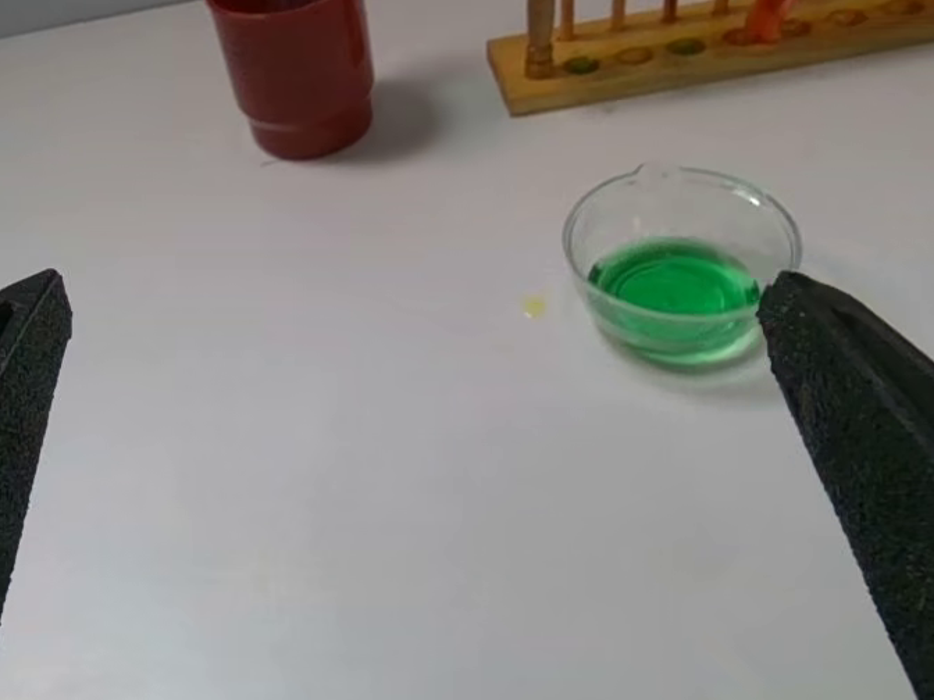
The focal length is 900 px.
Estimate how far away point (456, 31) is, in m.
0.56
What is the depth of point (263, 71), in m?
0.45
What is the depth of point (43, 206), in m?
0.49
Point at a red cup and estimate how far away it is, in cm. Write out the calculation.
Position in the image: (298, 50)
Endpoints: (225, 60), (367, 45)
Size in pixels = √((367 − 225)² + (60 − 45)²) = 143 px
True size ≈ 7.2 cm
Distance from the camera = focal length × true size / size in pixels = 900 × 7.2 / 143 = 45.3 cm
